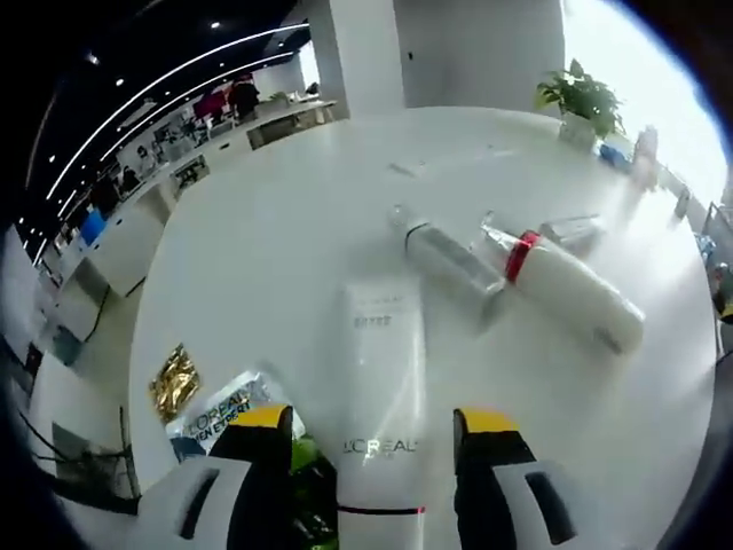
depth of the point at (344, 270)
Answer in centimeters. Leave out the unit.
21.1
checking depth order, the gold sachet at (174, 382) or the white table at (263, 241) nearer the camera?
gold sachet
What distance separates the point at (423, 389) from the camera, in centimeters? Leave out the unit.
14.2
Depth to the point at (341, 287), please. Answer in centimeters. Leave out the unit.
20.0
